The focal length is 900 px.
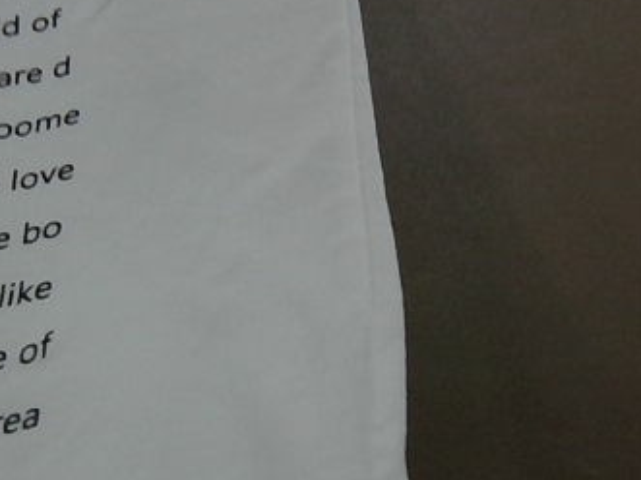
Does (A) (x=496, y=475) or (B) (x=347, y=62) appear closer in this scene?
(A) (x=496, y=475)

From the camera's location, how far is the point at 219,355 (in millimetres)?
261

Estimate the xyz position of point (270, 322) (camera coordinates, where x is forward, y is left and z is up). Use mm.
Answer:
(265, 15, -25)

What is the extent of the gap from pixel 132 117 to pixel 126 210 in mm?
34

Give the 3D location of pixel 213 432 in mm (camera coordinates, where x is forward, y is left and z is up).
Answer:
(252, 30, -55)

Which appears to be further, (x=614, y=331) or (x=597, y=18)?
(x=597, y=18)

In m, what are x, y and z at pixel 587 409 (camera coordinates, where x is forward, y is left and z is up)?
(0.272, -0.080, -0.051)

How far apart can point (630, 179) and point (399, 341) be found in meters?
0.10

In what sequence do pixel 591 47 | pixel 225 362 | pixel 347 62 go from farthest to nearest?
pixel 591 47 → pixel 347 62 → pixel 225 362

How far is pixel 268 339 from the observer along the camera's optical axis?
0.26m

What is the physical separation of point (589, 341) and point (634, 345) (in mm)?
13

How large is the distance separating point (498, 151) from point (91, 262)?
0.14 meters

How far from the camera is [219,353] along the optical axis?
26.1 cm

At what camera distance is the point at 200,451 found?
249 millimetres

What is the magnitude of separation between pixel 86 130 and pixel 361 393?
0.402 ft

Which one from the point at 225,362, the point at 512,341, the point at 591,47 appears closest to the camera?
the point at 225,362

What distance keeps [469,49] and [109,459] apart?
0.623 ft

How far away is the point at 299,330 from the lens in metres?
0.27

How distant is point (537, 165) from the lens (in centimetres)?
30.7

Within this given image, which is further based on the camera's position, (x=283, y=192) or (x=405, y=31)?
(x=405, y=31)

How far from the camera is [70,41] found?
0.30m

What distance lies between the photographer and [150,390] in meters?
0.26

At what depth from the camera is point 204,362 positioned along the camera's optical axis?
0.26 m
